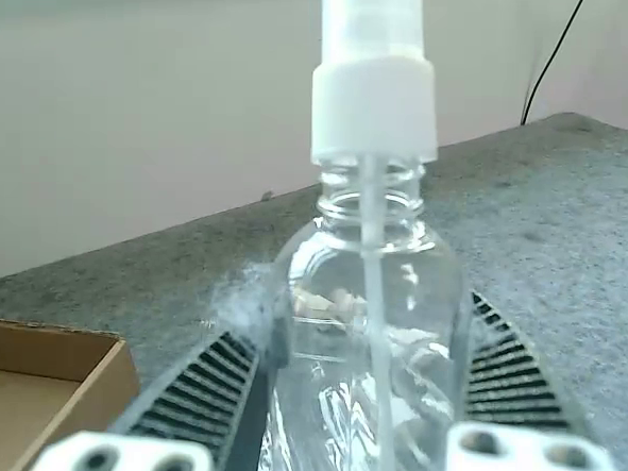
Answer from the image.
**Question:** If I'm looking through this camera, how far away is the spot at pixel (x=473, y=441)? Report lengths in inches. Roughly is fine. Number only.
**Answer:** 3

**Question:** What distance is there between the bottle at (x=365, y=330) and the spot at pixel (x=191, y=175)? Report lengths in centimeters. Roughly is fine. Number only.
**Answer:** 40

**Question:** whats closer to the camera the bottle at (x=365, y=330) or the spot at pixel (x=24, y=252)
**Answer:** bottle at (x=365, y=330)

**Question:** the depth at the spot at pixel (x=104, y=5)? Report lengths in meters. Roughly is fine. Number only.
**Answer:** 0.38

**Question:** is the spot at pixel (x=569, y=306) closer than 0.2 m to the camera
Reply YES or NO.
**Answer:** NO

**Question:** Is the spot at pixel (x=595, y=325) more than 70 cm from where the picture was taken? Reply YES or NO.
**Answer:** NO

